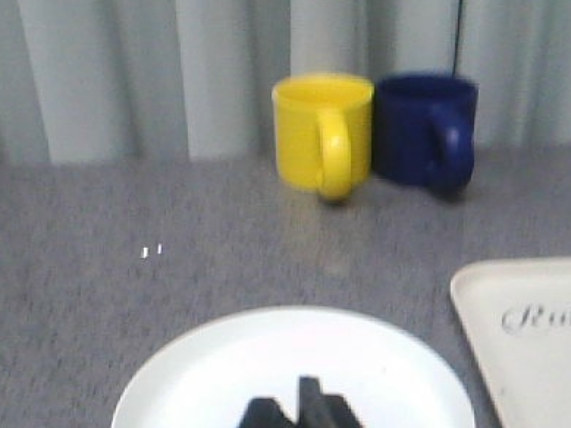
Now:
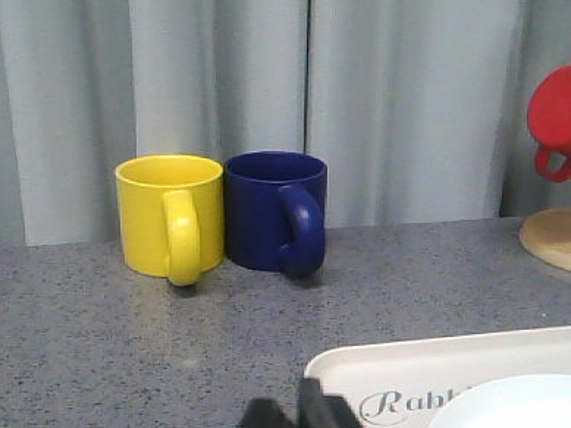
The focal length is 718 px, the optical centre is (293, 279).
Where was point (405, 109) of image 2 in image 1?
[565, 22]
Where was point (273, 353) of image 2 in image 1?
[418, 265]
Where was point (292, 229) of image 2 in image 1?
[441, 149]
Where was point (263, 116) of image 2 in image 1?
[415, 39]
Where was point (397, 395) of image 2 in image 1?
[539, 309]
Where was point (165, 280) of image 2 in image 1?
[317, 193]
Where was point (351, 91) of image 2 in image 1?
[508, 5]
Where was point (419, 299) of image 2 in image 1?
[566, 219]
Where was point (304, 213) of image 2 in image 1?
[453, 134]
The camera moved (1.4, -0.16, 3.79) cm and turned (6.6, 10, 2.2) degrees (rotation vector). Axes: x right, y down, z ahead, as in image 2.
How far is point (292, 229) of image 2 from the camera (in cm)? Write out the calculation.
Match in image 1: (441, 149)
Lens distortion: small
Without the rotation = (441, 149) rotated by (-6.6, -10, -2.2) degrees = (309, 232)
Shift in x = 309 - 292 = 17 px
Pixels from centre = 309 - 293 = 16 px
Depth = (focal length * move right - pixels from centre * move ahead) / shift = (718 * 1.4 - 16 * 3.79) / 17 = (1005.2 - 60.64) / 17 = 944.56 / 17 = 55.6 cm
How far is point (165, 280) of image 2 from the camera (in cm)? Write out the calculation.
Match in image 1: (317, 193)
Lens distortion: small
Without the rotation = (317, 193) rotated by (-6.6, -10, -2.2) degrees = (189, 277)
Shift in x = 189 - 165 = 24 px
Pixels from centre = 189 - 293 = -104 px
Depth = (focal length * move right - pixels from centre * move ahead) / shift = (718 * 1.4 - (-104) * 3.79) / 24 = (1005.2 - (-394.16)) / 24 = 1399.36 / 24 = 58.3 cm
